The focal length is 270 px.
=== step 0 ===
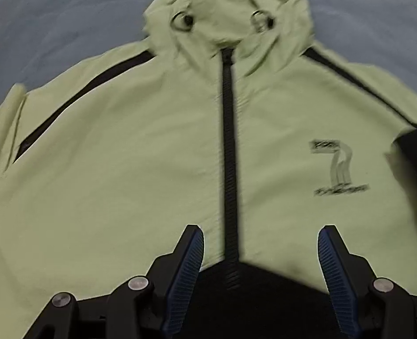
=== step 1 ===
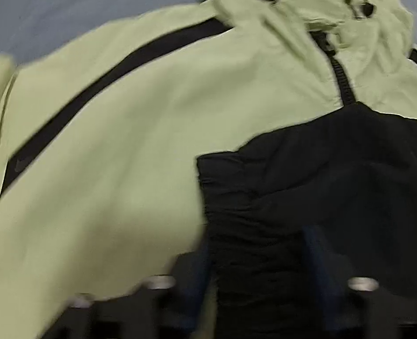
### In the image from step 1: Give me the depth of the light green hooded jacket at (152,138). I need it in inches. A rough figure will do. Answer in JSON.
{"answer_in": 6}

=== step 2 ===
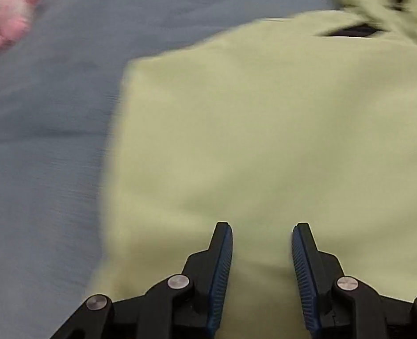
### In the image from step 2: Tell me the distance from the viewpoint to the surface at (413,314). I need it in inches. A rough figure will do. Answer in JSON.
{"answer_in": 2}

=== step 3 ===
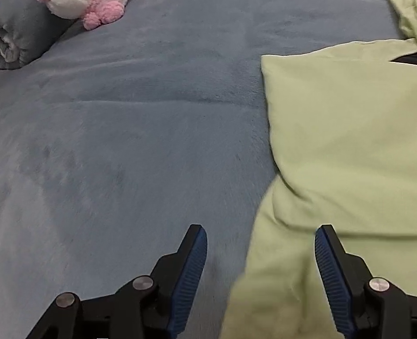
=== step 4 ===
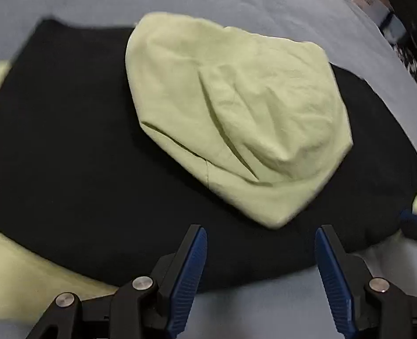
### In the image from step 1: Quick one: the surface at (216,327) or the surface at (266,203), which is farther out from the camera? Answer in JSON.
{"answer": "surface at (266,203)"}

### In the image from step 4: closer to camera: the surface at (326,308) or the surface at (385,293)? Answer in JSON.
{"answer": "surface at (385,293)"}

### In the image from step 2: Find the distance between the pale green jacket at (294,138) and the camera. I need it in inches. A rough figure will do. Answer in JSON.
{"answer_in": 5}

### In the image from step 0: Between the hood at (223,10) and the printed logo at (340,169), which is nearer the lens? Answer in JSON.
{"answer": "printed logo"}

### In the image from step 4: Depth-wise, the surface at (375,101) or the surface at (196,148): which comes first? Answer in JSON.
{"answer": "surface at (196,148)"}

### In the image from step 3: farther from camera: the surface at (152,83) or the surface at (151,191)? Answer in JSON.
{"answer": "surface at (152,83)"}

